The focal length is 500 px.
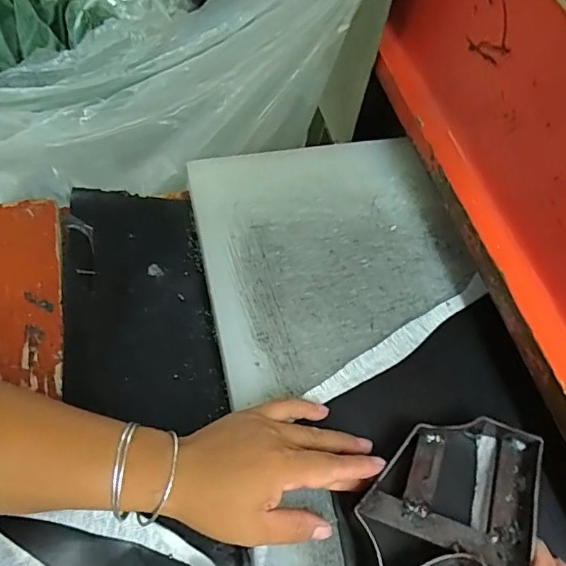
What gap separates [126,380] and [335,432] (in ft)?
0.605

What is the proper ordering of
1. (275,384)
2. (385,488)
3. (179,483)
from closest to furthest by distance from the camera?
(179,483)
(385,488)
(275,384)

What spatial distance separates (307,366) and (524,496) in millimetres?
181

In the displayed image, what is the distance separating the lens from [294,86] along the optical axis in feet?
1.710

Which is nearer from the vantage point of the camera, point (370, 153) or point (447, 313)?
point (447, 313)

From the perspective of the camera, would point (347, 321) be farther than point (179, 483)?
Yes

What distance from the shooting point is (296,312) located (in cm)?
44.3

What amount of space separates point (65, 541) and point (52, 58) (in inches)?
22.29

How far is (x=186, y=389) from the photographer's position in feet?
1.405

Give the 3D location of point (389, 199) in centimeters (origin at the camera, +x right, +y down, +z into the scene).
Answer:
(10.6, -8.1, 51.9)

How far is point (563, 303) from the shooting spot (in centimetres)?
37.1

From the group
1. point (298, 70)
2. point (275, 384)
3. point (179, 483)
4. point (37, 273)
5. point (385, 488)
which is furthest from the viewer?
point (298, 70)

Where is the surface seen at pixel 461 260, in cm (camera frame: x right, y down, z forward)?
(16.8, -2.0, 49.2)

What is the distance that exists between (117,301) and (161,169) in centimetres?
16.8

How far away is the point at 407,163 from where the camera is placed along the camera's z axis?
54.7cm

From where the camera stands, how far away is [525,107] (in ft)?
1.281

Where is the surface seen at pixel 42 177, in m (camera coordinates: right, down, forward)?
(-0.295, -0.127, 0.609)

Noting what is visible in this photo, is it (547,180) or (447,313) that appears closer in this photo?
(547,180)

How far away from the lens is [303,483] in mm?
320

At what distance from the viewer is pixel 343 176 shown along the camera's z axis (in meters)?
0.526

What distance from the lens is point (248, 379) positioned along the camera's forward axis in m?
0.405

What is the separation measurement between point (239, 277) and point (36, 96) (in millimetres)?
380

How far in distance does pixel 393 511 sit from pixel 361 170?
333 mm
